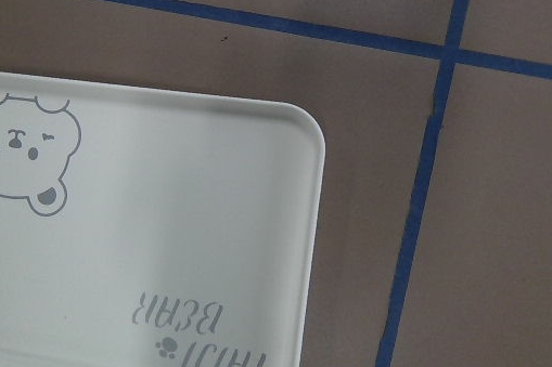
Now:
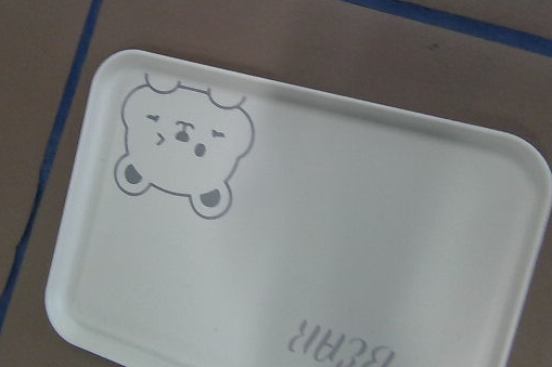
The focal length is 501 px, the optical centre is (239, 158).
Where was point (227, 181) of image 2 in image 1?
[61, 178]
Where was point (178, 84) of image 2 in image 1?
[6, 96]
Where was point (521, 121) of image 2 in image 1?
[297, 93]
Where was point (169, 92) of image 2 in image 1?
out of view
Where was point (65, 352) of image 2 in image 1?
out of view
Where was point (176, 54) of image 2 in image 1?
[2, 69]
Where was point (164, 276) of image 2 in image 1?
[11, 276]
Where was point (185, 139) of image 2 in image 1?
[18, 145]
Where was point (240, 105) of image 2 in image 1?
[65, 108]
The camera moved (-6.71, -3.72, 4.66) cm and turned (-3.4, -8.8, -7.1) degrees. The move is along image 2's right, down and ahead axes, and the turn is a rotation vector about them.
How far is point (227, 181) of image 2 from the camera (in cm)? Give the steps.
Match in image 1: (61, 178)
Lens distortion: small
With the camera's turn undone = (61, 178) rotated by (3.4, 8.8, 7.1) degrees = (144, 131)
Shift in x = 144 - 227 = -83 px
Pixels from centre = 144 - 239 = -95 px
Depth = (focal length × move right - pixels from centre × move ahead) / shift = (501 × (-6.71) - (-95) × 4.66) / (-83) = (-3361.71 - (-442.7)) / (-83) = -2919.01 / (-83) = 35.2 cm
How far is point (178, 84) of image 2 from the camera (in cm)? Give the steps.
Match in image 1: (6, 96)
Lens distortion: small
With the camera's turn undone = (6, 96) rotated by (3.4, 8.8, 7.1) degrees = (103, 47)
Shift in x = 103 - 178 = -75 px
Pixels from centre = 103 - 239 = -136 px
Depth = (focal length × move right - pixels from centre × move ahead) / shift = (501 × (-6.71) - (-136) × 4.66) / (-75) = (-3361.71 - (-633.76)) / (-75) = -2727.95 / (-75) = 36.4 cm
